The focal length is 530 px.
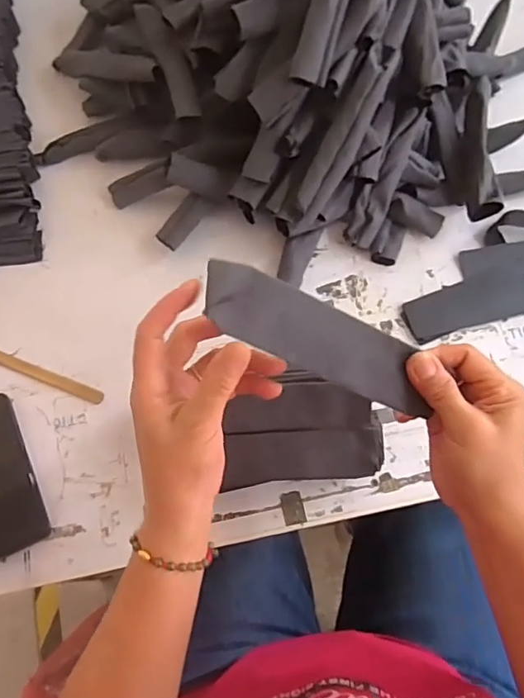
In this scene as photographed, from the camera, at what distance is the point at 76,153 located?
68.5 centimetres

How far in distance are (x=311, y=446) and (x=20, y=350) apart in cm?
34.8

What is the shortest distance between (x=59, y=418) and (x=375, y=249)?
1.340 feet

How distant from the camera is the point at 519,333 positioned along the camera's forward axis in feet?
2.010

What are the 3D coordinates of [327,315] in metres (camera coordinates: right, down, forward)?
(0.041, -0.020, 0.346)

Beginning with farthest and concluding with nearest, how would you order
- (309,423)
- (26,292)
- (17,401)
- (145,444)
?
(26,292) > (17,401) > (309,423) > (145,444)

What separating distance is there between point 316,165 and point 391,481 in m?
0.340

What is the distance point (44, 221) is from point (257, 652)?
1.805 ft

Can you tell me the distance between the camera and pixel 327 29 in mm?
533

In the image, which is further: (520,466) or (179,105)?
(179,105)

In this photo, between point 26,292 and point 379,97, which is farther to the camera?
point 26,292

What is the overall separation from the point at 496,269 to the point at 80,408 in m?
0.502

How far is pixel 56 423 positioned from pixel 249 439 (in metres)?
0.222

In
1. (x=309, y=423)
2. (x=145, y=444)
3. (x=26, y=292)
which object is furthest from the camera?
(x=26, y=292)

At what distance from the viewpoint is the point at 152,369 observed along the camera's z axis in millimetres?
335

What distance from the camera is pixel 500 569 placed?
35.3 cm

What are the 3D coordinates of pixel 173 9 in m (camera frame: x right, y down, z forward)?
(-0.102, -0.376, 0.617)

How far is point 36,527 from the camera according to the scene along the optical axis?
0.517 metres

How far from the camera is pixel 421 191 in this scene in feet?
2.216

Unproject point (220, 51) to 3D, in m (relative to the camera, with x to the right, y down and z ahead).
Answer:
(-0.047, -0.313, 0.587)

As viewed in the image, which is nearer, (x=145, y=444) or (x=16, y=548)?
(x=145, y=444)

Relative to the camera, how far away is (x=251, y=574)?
0.565 m

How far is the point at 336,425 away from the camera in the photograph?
0.494 m
